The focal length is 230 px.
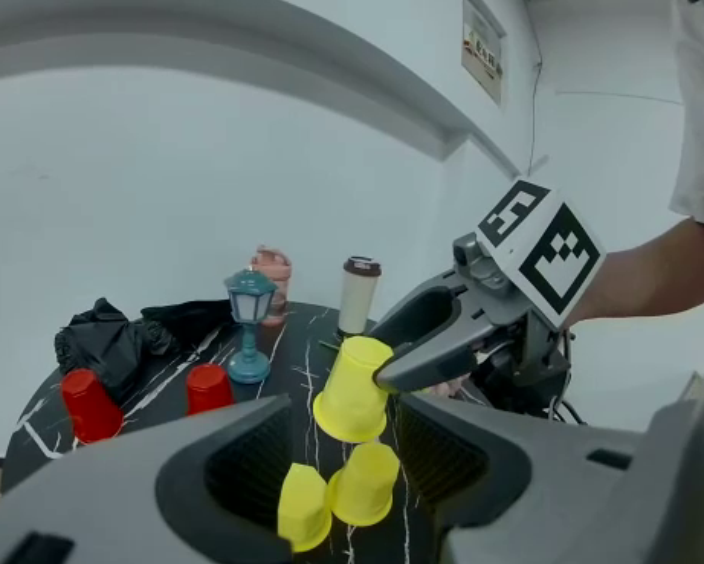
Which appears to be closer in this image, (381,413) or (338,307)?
(381,413)

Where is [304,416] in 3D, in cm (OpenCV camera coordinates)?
(-6.8, 19.9, 30.6)

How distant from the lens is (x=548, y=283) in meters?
0.117

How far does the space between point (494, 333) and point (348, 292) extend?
1.308ft

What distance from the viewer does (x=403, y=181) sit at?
0.873 m

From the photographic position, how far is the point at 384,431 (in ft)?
0.992

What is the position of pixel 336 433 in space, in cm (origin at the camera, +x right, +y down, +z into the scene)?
(-1.3, 13.5, 18.3)

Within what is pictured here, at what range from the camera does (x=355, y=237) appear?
82.4 centimetres

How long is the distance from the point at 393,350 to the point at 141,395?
1.222 ft

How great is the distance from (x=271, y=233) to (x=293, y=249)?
0.300 feet

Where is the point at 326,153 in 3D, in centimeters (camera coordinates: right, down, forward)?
(-7.7, -39.8, 65.5)

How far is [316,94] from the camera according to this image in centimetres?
57.0

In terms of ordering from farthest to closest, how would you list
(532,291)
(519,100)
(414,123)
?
(519,100), (414,123), (532,291)

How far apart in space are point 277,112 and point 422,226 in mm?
751

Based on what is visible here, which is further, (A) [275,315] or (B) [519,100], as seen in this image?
(B) [519,100]

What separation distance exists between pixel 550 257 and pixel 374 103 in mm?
839

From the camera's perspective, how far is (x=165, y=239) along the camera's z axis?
18.62 inches

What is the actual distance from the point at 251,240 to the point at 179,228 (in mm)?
195

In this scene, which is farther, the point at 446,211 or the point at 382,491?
the point at 446,211

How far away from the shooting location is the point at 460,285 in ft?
0.632

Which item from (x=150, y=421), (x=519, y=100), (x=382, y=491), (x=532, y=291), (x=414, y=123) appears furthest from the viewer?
(x=519, y=100)

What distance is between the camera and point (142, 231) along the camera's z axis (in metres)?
0.433

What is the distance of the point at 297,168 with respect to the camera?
620 millimetres
